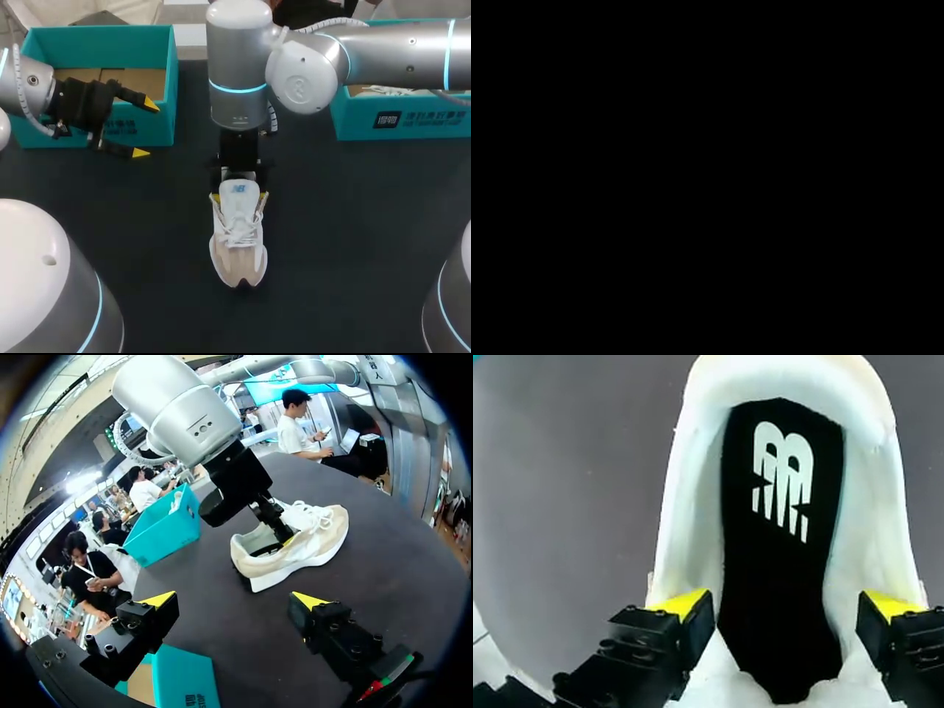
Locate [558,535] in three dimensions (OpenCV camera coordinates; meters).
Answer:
(-0.154, 0.009, 0.243)

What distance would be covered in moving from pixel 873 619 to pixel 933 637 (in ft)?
0.09

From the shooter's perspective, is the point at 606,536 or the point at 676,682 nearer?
the point at 676,682

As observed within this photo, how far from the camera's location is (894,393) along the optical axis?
0.12 meters

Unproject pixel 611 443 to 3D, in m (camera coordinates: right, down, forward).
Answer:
(-0.078, -0.063, 0.190)

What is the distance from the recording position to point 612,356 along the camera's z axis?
167mm

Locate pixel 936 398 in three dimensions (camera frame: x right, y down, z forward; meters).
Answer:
(0.143, -0.084, 0.110)

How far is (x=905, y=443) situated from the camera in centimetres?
12.9

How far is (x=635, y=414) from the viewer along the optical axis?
0.18 m

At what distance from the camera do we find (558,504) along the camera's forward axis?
0.755ft

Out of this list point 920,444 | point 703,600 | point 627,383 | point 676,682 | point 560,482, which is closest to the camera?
point 676,682

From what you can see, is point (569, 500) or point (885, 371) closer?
point (885, 371)

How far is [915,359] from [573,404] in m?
0.26

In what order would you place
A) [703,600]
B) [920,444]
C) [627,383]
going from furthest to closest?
[627,383] → [920,444] → [703,600]

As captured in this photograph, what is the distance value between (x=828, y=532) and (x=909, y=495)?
0.241 feet

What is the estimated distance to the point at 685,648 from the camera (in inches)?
3.37

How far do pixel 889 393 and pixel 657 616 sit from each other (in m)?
0.17

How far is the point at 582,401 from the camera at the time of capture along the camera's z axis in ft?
0.61

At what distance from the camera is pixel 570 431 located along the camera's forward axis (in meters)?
0.20

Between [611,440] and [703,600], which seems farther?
[611,440]

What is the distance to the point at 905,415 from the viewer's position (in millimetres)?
122

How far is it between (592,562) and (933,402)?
0.30 m

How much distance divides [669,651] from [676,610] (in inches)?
0.80
